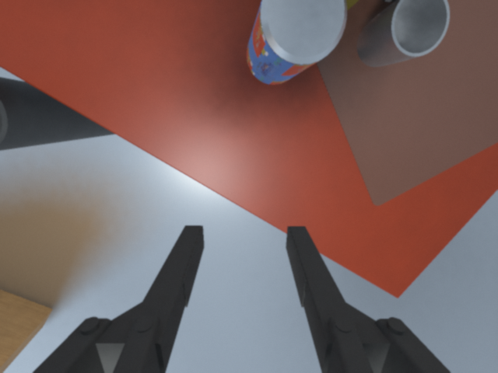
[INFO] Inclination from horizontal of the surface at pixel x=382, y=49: 88°
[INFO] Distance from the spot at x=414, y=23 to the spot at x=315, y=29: 0.18 m
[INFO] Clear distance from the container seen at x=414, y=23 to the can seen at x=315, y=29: 0.07 m
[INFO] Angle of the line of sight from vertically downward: 17°
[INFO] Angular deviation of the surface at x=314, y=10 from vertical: 90°
